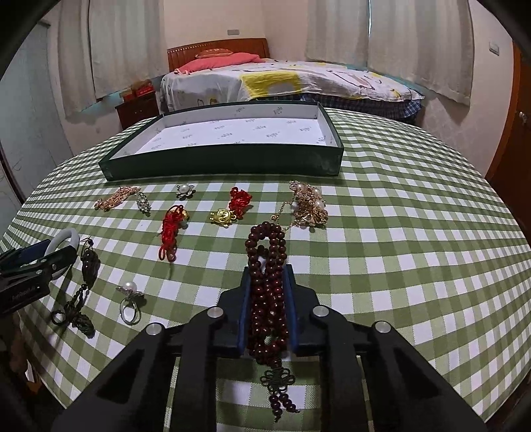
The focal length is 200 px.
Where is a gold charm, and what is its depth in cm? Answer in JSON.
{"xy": [224, 218], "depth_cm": 16.5}
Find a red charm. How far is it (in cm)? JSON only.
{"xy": [240, 200], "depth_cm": 17.3}
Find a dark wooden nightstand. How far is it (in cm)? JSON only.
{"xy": [131, 111], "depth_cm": 154.0}
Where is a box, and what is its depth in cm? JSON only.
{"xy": [264, 137], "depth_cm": 28.5}
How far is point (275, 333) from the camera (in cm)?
10.0
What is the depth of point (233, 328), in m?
0.07
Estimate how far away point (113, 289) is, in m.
0.12
